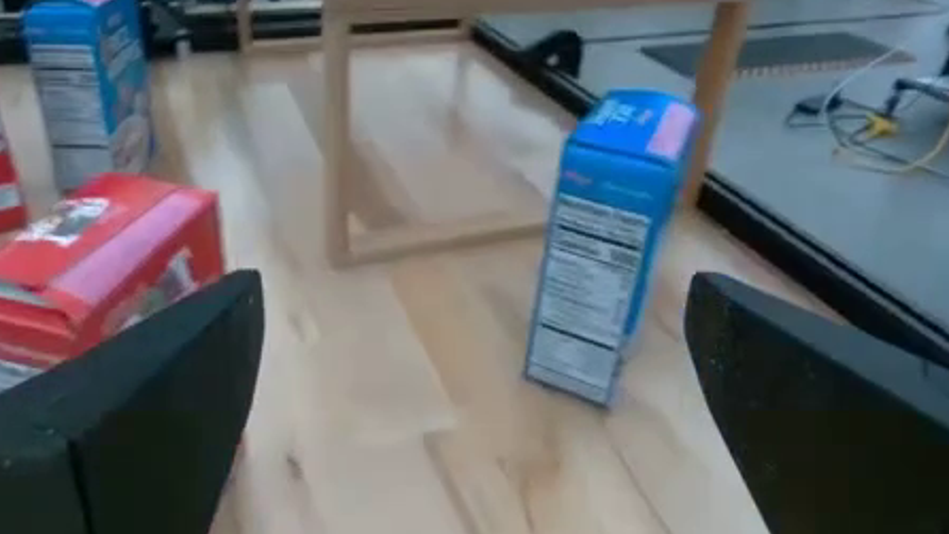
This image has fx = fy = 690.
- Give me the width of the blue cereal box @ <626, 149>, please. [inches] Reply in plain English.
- The true width of the blue cereal box @ <626, 149> is 1.6 inches.
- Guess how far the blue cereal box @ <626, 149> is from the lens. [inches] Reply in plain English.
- The blue cereal box @ <626, 149> is at a depth of 10.3 inches.
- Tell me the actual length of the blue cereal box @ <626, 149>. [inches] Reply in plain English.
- Taking its longest dimension, the blue cereal box @ <626, 149> measures about 5.3 inches.
